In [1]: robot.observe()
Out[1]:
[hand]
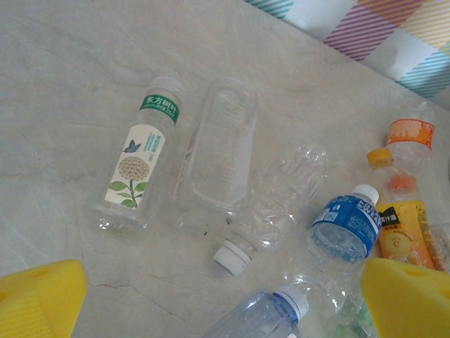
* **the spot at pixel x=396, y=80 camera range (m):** 0.54
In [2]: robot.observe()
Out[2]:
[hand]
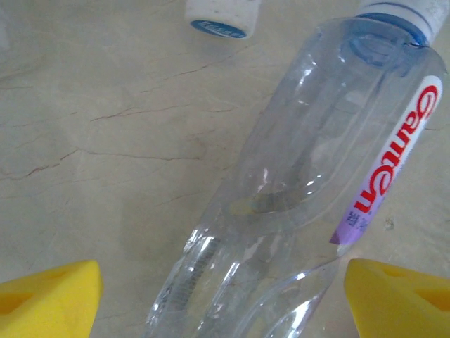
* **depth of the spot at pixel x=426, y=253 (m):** 0.14
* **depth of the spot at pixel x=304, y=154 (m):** 0.14
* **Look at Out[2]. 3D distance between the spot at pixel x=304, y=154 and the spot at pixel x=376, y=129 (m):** 0.05
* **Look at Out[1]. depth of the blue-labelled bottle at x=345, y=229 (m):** 0.28
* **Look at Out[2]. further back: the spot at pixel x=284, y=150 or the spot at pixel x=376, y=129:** spot at pixel x=284, y=150
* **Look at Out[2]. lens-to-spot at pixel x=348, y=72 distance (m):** 0.14
